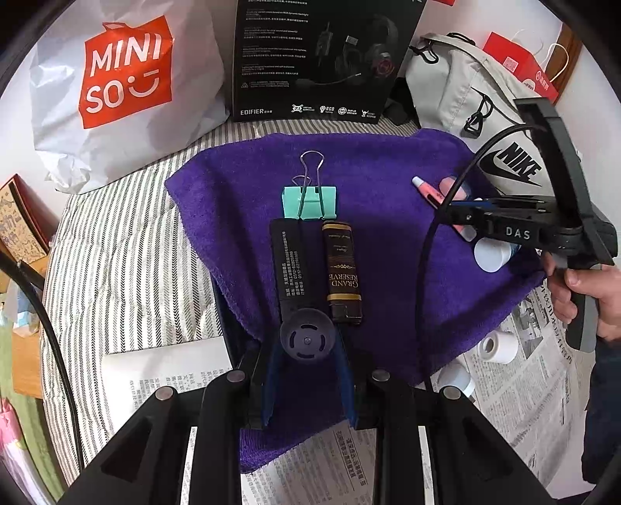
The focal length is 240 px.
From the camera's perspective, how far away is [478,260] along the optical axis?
19.6cm

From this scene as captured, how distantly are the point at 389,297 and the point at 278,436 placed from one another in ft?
0.397

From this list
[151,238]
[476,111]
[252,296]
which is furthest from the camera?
[476,111]

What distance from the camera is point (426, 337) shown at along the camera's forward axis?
0.157 meters

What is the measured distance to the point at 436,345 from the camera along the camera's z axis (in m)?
0.155

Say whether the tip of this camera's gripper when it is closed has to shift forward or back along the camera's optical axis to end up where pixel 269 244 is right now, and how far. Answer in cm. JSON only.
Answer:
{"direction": "forward", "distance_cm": 4.2}

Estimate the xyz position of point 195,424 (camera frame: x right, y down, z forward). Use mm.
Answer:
(-38, 53, 63)

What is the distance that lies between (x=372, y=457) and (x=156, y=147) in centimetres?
32.0

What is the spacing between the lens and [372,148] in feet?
0.711

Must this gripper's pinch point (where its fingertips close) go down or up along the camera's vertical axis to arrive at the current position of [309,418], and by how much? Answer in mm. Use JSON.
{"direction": "down", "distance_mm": 54}

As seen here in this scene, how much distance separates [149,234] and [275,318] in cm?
13.0

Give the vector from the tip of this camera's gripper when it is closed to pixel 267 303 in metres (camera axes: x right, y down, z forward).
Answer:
(-0.025, -0.013, 0.020)

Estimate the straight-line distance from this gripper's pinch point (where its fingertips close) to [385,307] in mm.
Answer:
66

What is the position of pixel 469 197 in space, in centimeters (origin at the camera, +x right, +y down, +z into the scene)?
(19.1, -8.6, 22.4)

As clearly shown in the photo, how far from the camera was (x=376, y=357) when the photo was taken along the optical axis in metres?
0.146

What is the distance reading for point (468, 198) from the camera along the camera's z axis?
0.224 metres

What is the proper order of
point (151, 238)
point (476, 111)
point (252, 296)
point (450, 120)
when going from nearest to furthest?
1. point (252, 296)
2. point (151, 238)
3. point (476, 111)
4. point (450, 120)

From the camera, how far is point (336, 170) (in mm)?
215

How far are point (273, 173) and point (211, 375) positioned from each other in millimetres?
163

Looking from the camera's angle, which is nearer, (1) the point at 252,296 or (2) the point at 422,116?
(1) the point at 252,296

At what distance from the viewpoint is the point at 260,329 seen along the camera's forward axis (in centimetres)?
12.6

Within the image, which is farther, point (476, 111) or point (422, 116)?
point (422, 116)

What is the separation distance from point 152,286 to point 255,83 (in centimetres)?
23.8

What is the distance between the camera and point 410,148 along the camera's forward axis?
0.759 feet

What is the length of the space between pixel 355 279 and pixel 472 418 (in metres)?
0.118

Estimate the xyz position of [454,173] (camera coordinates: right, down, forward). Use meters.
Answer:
(0.196, -0.128, 0.254)
